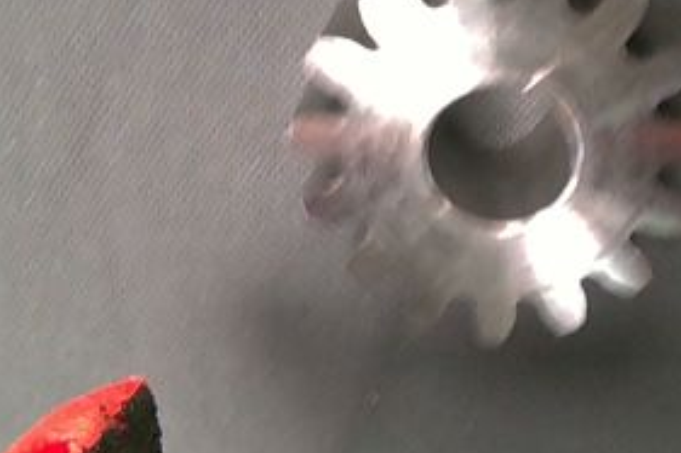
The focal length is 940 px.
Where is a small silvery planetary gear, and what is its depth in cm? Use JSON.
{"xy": [435, 253], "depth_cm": 10.9}
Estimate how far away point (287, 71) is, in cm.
11.2
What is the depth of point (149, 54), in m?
0.112
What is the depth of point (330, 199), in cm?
11.1
